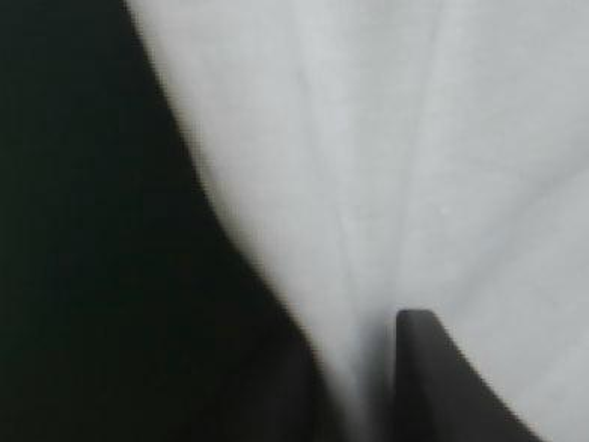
[request] What depth would a depth sensor at the camera report for the spot at pixel (297,305)? [metres]
[reply] 0.122
[request] Work out how far the spot at pixel (314,432) is from the camera's viewpoint. [metres]
[reply] 0.111
[request] Let me check the distance from the T-shirt at (511,70) to the spot at pixel (50,92). [metres]
[reply] 0.091
[request] How far from the camera would you say the T-shirt at (511,70) is? [metres]
[reply] 0.151
